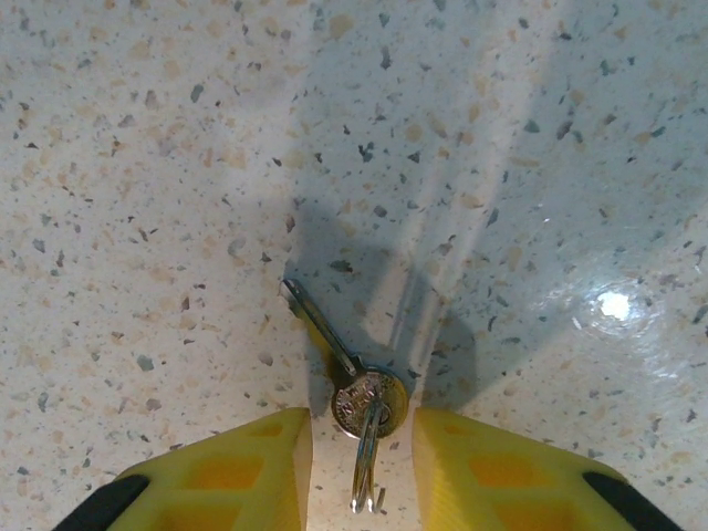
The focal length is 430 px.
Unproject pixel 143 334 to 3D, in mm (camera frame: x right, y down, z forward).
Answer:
(-47, 14, 95)

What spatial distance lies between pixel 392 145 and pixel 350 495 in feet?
0.257

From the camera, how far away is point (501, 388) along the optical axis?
91 millimetres

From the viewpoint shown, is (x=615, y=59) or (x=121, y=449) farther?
(x=121, y=449)

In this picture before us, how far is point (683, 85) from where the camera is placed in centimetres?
7.5

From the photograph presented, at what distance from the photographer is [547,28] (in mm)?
75

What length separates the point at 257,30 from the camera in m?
0.079

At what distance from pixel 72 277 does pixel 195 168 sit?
0.038 m

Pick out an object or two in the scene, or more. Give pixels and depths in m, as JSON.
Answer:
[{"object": "key", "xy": [367, 398], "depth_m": 0.091}, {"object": "table", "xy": [156, 166], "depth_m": 0.086}]

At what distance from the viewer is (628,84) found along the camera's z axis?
0.249 feet

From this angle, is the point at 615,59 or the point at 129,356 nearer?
the point at 615,59

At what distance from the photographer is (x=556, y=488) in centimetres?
6.0

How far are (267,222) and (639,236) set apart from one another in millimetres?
72

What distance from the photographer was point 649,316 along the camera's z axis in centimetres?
8.5

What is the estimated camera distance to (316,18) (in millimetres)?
78

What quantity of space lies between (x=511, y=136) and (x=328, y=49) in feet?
0.122

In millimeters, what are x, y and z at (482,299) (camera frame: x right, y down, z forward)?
(26, 6, 87)
